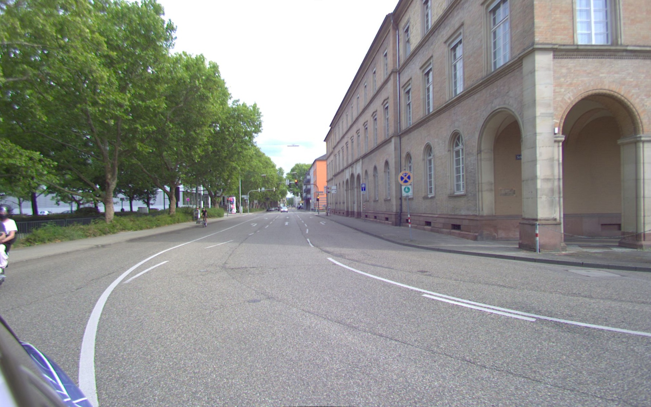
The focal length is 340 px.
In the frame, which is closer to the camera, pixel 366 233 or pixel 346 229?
pixel 366 233

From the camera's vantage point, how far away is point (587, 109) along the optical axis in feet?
40.2

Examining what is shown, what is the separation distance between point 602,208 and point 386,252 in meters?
9.17

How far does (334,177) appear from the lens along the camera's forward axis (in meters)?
51.5

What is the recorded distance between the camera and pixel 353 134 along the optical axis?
3620 cm

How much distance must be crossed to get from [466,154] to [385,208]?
1133 cm

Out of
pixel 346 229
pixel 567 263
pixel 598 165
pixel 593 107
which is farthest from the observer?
pixel 346 229

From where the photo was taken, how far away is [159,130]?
71.7 feet

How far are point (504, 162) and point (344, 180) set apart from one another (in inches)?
1143

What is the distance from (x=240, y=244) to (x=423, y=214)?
10.0 meters

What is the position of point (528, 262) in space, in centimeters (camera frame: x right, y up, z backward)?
(560, -156, -912)

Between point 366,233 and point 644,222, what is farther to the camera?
point 366,233

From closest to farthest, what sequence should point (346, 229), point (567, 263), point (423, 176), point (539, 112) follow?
point (567, 263) < point (539, 112) < point (423, 176) < point (346, 229)

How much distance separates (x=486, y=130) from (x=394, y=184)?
9.82 metres

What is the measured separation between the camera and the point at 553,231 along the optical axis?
983 centimetres

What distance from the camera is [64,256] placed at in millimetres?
12392

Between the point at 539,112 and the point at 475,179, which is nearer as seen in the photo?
the point at 539,112

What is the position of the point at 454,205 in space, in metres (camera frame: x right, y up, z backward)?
(6.02, -0.13, -15.19)

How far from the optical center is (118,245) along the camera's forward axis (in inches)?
642

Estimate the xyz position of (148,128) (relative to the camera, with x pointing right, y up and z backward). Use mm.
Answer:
(-10567, 4436, -20790)

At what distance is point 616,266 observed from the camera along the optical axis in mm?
8077

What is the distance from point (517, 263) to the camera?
8940mm

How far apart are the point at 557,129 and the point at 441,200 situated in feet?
22.4
